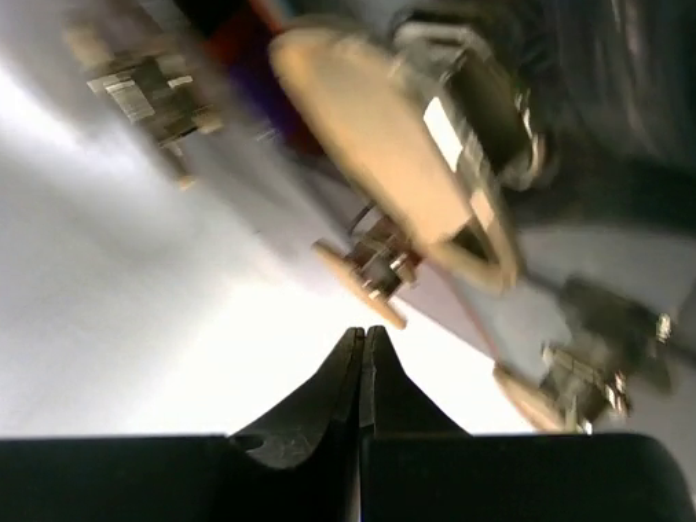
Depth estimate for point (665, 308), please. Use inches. around 2.9 in
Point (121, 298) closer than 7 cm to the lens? no
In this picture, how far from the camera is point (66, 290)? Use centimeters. around 16.0 cm
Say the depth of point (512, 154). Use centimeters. around 6.4 cm
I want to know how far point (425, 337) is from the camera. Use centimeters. around 26.7 cm
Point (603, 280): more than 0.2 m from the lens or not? no
